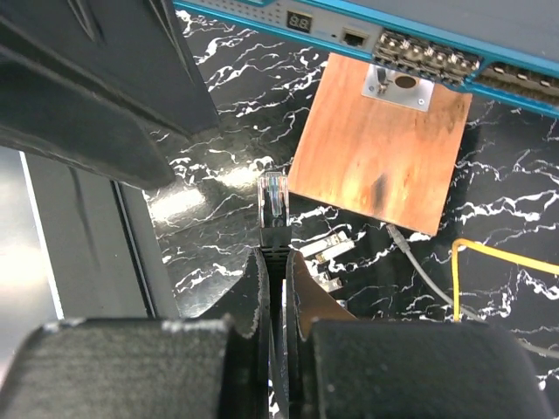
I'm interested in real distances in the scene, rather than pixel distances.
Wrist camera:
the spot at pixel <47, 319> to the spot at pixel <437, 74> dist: 22.8 inches
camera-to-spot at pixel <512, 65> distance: 7.8 inches
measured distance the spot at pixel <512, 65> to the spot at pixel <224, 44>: 18.2 inches
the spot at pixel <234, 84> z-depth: 21.3 inches
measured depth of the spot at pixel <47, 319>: 19.6 inches
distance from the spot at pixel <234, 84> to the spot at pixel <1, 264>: 17.9 inches
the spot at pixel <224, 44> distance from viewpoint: 21.8 inches
